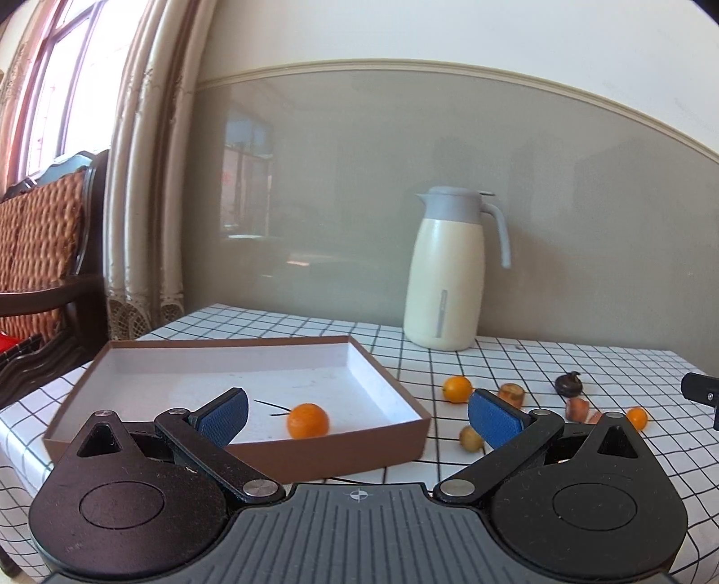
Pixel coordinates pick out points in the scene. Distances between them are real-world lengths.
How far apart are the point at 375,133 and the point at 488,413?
2.128 feet

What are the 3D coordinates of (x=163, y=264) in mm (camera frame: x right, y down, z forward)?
(-445, -104, 665)

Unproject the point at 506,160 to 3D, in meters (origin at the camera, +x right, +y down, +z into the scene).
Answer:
(0.301, -0.307, 0.593)

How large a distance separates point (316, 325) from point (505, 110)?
1.966 feet

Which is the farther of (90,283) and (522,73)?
(90,283)

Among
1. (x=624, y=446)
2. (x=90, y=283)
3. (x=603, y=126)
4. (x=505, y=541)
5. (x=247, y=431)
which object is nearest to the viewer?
(x=505, y=541)

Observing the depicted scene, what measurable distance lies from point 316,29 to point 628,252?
0.899m

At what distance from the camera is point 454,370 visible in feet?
1.600

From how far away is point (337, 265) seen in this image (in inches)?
27.47

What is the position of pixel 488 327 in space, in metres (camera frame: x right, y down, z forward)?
(0.271, 0.036, 0.671)

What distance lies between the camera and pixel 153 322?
67.5 centimetres

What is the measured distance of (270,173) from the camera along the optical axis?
0.678 meters

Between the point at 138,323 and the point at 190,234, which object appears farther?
the point at 190,234

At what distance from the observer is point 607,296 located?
0.612 metres

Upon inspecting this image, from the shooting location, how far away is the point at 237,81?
2.092 feet

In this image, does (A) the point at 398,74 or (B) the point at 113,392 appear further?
(A) the point at 398,74

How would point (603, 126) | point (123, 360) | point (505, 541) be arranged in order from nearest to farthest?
point (505, 541)
point (123, 360)
point (603, 126)

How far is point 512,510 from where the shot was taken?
0.051 m

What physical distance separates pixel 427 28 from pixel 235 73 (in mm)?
470

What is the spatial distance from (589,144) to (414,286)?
1.732 feet

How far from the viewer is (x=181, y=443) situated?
73 millimetres

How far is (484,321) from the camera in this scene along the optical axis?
26.40 inches

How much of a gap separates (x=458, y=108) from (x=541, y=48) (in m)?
0.299
